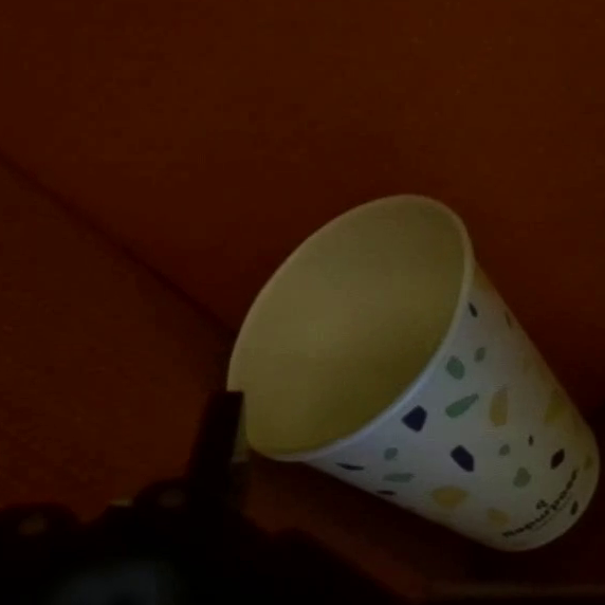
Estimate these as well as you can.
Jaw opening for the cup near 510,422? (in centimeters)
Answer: Approximately 7.5 centimeters.
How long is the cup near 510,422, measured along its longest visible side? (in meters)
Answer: Approximately 0.120 meters.
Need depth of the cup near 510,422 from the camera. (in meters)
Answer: Approximately 0.224 meters.
